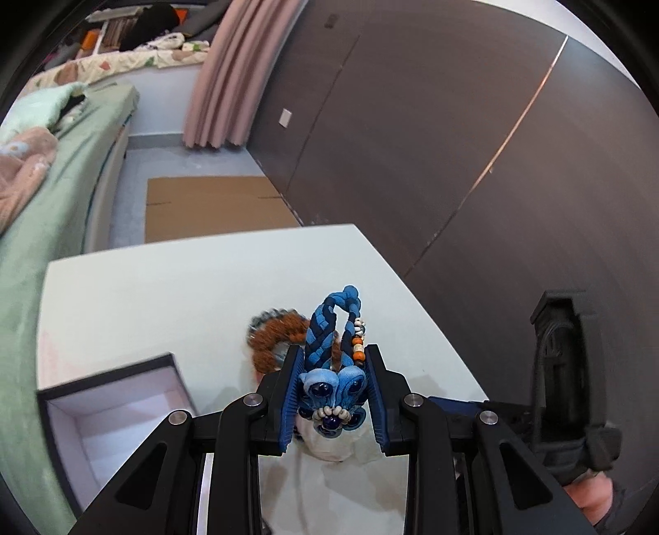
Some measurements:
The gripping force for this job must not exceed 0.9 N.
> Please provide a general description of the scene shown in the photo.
A black two-jawed gripper is holding a blue braided item with beads above a white table, on which an open box and a brown coiled item also rest. Behind the table are a bed with a green cover, a pink curtain and a flat piece of brown cardboard on the floor. Dark panels stand along the right side of the room.
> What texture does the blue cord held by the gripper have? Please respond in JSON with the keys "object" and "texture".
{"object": "blue cord", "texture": "braided"}
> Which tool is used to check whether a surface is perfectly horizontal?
A spirit level.
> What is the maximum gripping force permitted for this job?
0.9 N
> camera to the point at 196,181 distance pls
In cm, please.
106.4
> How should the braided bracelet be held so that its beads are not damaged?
Gently, with light gripping pressure.
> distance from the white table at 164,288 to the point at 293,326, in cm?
12.9
